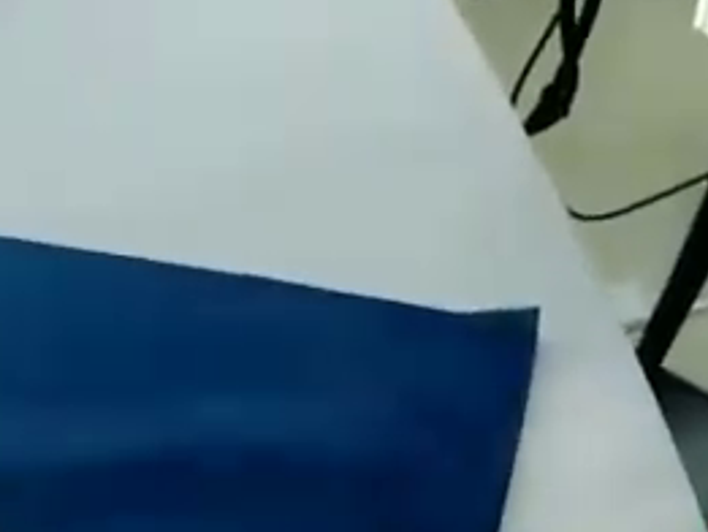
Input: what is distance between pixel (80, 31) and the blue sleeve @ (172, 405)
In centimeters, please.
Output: ~35.3 cm
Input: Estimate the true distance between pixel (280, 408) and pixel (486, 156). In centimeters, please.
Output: ~12.8 cm
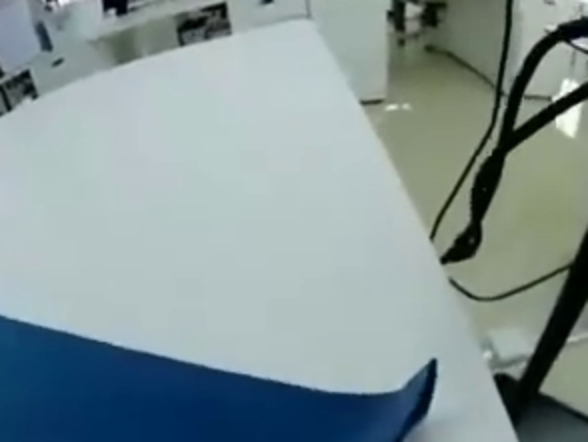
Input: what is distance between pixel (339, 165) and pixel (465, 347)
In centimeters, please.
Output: ~19.3 cm
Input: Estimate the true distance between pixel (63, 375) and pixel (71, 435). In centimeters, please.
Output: ~4.2 cm
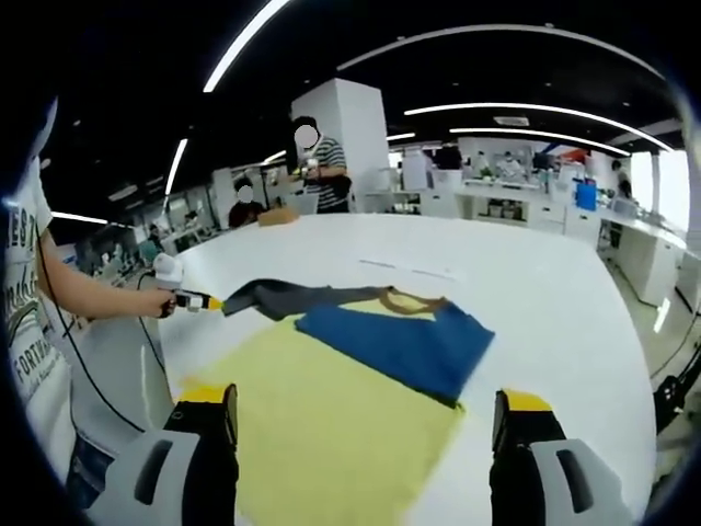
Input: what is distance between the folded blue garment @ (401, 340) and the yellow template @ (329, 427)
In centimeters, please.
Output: ~16.4 cm
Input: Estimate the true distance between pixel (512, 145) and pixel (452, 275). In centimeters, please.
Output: ~554.8 cm
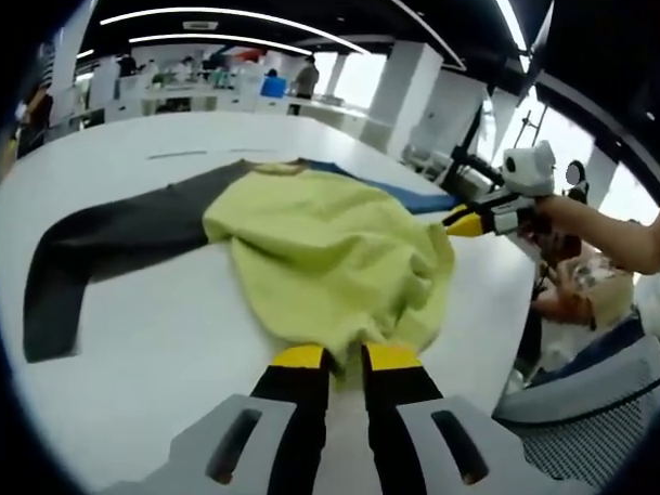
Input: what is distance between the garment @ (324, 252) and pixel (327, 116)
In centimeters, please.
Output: ~314.7 cm
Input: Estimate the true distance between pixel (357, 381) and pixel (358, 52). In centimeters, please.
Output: ~591.3 cm
